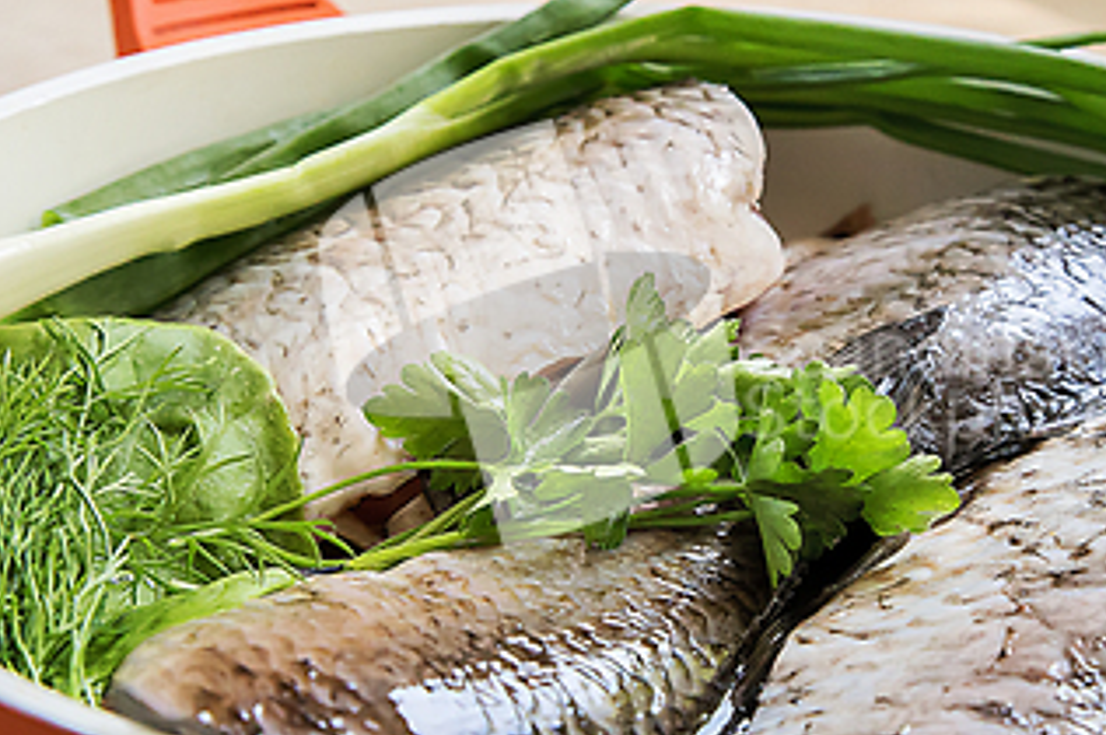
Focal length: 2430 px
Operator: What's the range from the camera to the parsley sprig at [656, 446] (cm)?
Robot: 36.3 cm
